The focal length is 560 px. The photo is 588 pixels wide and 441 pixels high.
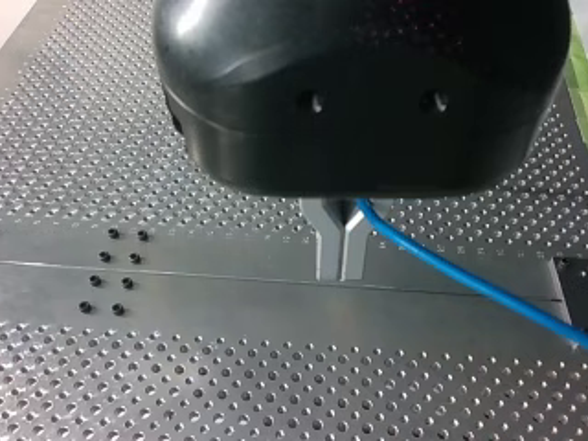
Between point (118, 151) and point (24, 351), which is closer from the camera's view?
point (24, 351)

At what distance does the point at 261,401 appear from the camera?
45.7 centimetres

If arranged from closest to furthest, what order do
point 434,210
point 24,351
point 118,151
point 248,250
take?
point 24,351, point 248,250, point 434,210, point 118,151

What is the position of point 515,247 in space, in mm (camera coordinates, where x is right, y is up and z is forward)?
(228, -28, 574)

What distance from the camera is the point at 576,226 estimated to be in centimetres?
59.4

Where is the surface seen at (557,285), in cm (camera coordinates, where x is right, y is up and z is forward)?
(25.7, -6.4, 54.1)

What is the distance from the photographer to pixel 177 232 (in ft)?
1.905

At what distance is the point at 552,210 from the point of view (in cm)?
61.0

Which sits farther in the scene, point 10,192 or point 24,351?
point 10,192

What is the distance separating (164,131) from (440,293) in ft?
1.255

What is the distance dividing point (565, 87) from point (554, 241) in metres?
0.295

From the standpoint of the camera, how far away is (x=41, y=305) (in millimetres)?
517

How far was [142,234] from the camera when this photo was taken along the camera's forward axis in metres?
0.577

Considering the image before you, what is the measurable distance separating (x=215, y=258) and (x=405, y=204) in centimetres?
21.5

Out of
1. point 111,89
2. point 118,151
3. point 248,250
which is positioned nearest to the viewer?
point 248,250

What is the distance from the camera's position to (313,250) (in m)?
0.567

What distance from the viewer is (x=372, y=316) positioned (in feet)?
1.687

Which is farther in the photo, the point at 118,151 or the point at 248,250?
the point at 118,151

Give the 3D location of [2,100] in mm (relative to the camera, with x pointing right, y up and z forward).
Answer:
(-373, 154, 728)

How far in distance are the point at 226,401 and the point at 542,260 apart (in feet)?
1.126

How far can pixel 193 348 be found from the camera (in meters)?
0.490

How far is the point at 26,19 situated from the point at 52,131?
0.940ft

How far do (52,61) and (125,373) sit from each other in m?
0.509
